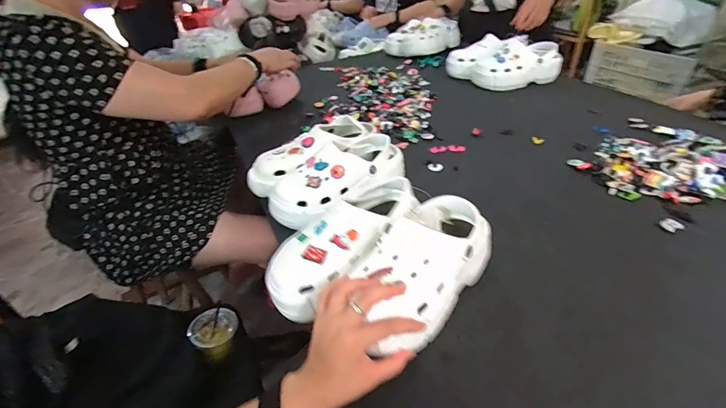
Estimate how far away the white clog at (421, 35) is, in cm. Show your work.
Edge pixels: (384, 42), (459, 32)
Real size ≈ 28.4 cm
Apparent size = √((459 − 384)² + (42 − 32)²) = 76 px
Focal length ≈ 360 px
Distance = focal length × real size ÷ apparent size = 360 × 28.4 ÷ 76 = 134.5 cm
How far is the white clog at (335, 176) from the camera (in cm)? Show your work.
Edge pixels: (269, 212), (397, 147)
Real size ≈ 25.4 cm
Apparent size = √((397 − 269)² + (212 − 147)²) = 144 px
Distance = focal length × real size ÷ apparent size = 360 × 25.4 ÷ 144 = 63.5 cm
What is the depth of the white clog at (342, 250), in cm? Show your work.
Edge pixels: (402, 176), (278, 311)
Real size ≈ 25.5 cm
Apparent size = √((402 − 278)² + (311 − 176)²) = 183 px
Distance = focal length × real size ÷ apparent size = 360 × 25.5 ÷ 183 = 50.2 cm
